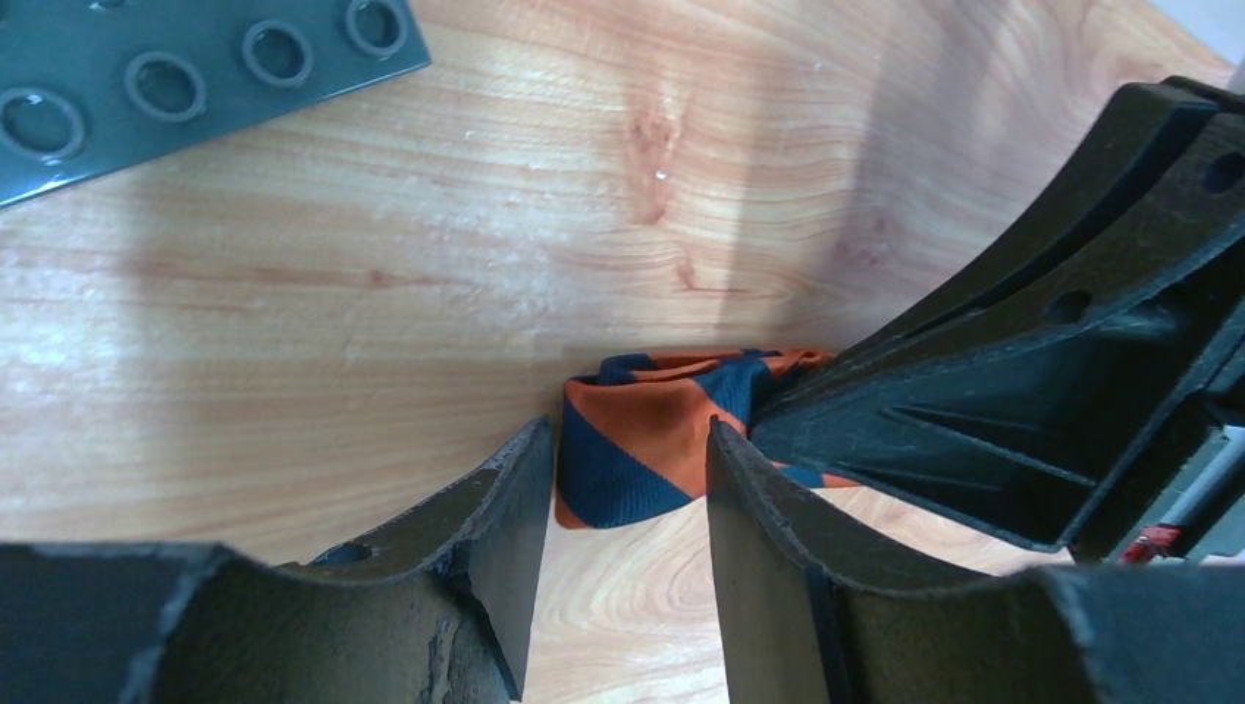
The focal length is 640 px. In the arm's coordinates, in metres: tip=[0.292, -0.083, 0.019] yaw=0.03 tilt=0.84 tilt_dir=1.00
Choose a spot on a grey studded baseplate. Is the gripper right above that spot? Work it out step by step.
Grey studded baseplate: at (135, 77)
Spot straight below the gripper: (627, 431)
Offset right in the picture ≈ -0.084 m
Offset up in the picture ≈ 0.069 m
Picture right, in the arm's axes = (cos(yaw), sin(yaw)) = (cos(0.03), sin(0.03)) = (1.000, 0.030)
Picture up, in the arm's axes = (-sin(yaw), cos(yaw)) = (-0.030, 1.000)
Move = offset right · picture right + offset up · picture up = -0.084 · (1.000, 0.030) + 0.069 · (-0.030, 1.000) = (-0.086, 0.066) m
Goal = tip + move = (0.292, -0.083) + (-0.086, 0.066) = (0.206, -0.017) m
Distance to move = √((-0.086)² + 0.066²) = 0.108 m
Lined up (within 0.02 m)? 0.108 ≥ 0.02, so no
